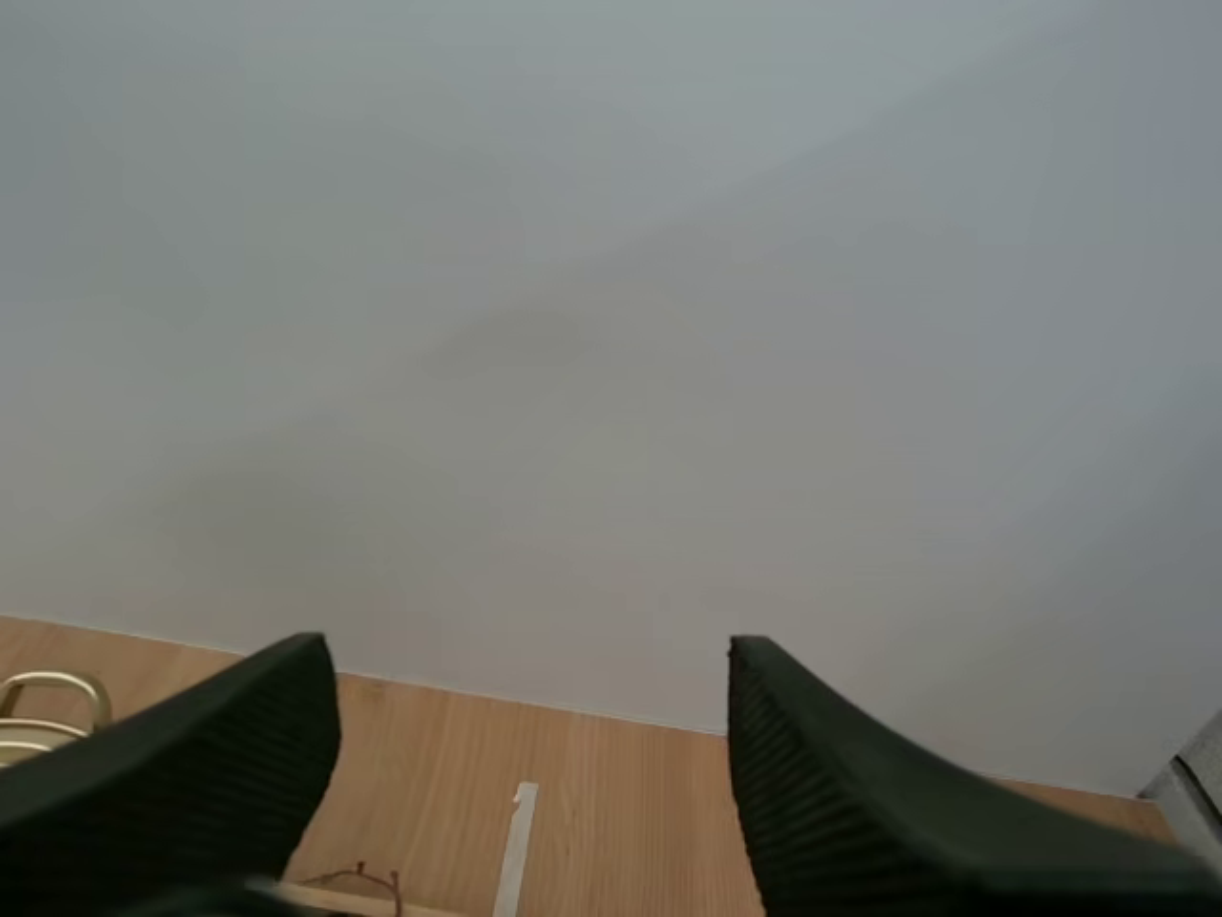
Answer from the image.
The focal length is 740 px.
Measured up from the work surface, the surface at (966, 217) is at 36.1 centimetres.
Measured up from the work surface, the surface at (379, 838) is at 0.0 centimetres.
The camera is 42.5 centimetres above the work surface.
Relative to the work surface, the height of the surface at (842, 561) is 16.8 centimetres.
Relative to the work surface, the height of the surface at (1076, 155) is 39.2 centimetres.
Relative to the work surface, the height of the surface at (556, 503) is 17.4 centimetres.
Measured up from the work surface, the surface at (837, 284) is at 32.3 centimetres.
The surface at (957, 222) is 35.8 centimetres above the work surface.
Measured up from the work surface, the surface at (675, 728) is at 0.0 centimetres.
